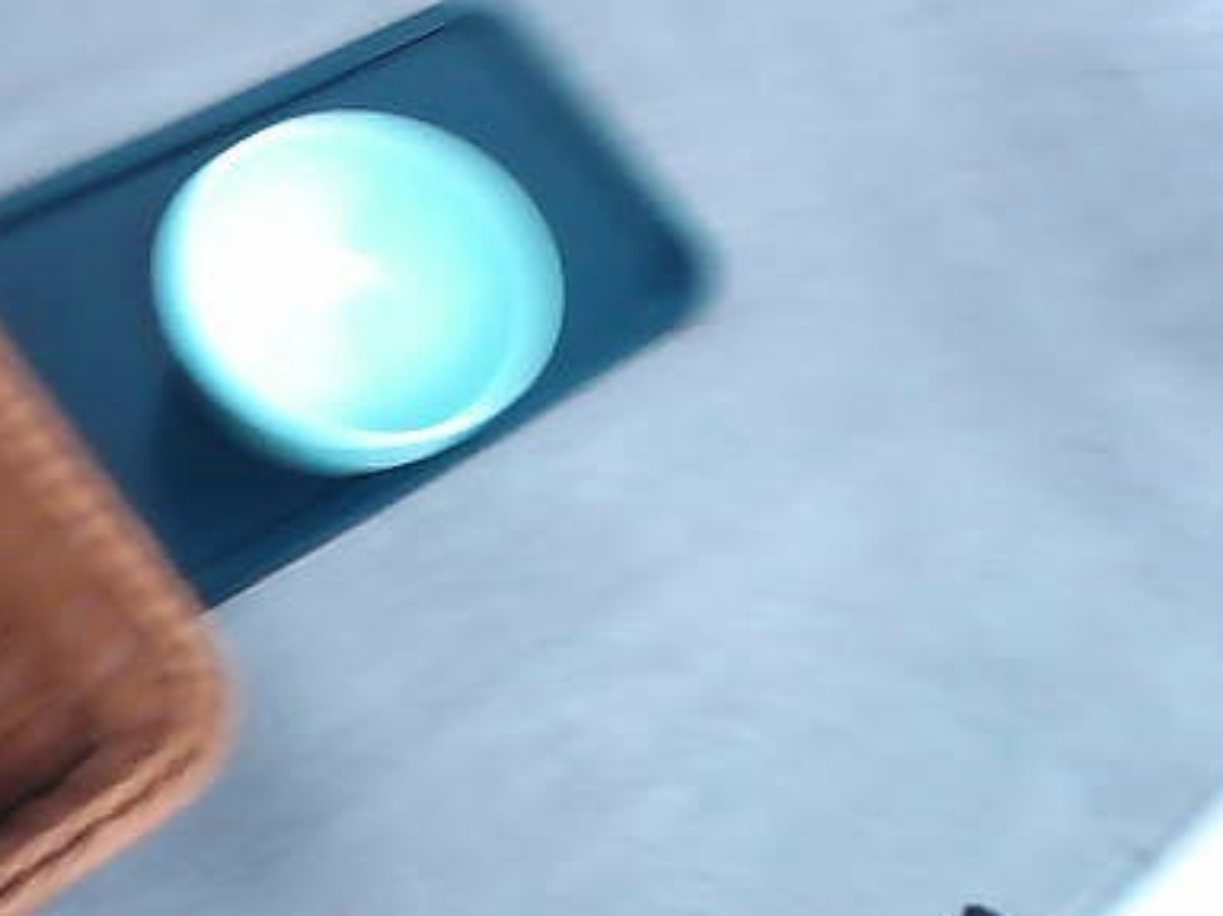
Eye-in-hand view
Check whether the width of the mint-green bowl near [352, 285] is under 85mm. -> No
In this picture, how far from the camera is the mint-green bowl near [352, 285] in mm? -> ~508mm
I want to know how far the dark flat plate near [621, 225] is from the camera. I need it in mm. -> ~557mm
